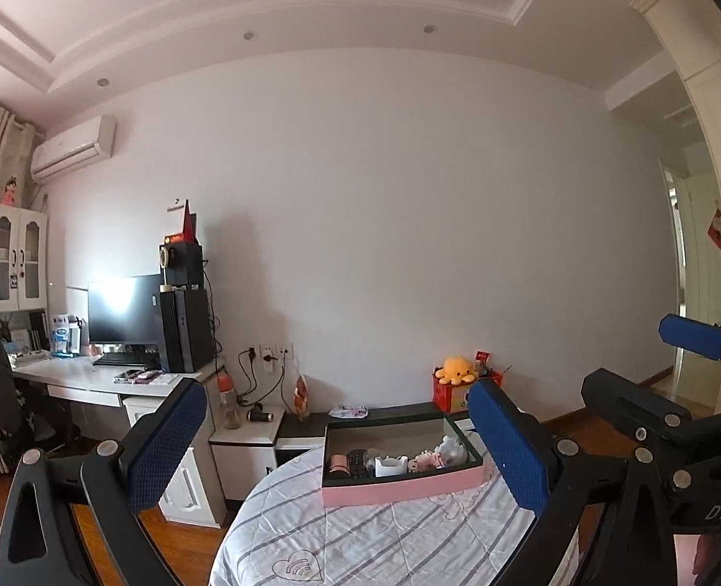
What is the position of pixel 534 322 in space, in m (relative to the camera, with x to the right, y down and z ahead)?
(1.054, 0.177, 1.699)

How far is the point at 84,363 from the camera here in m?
1.237

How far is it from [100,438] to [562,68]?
432.6 cm

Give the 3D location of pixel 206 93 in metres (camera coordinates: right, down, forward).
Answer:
(-0.929, -1.244, 1.510)

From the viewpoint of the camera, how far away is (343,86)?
5.212 ft

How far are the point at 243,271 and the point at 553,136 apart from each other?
2.204 metres

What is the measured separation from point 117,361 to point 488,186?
227.0cm

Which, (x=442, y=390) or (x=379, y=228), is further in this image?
(x=379, y=228)

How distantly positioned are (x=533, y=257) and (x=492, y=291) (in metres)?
0.370

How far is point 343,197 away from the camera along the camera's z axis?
5.214 ft

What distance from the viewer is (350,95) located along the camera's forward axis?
5.227ft

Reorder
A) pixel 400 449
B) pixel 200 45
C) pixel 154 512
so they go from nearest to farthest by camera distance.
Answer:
1. pixel 400 449
2. pixel 154 512
3. pixel 200 45

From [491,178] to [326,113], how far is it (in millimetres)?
1021

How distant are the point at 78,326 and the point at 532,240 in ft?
9.447

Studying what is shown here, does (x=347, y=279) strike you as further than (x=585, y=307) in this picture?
No

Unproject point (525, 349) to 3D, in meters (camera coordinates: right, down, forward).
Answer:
(0.989, 0.336, 1.695)

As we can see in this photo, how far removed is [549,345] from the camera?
5.620 feet

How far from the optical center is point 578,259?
5.687ft

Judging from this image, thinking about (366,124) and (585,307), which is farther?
(585,307)

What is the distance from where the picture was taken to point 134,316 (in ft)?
4.374

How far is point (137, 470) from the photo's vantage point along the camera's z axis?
0.057 metres

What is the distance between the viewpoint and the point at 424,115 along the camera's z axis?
5.359 ft

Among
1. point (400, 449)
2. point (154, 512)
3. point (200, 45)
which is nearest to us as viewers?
point (400, 449)
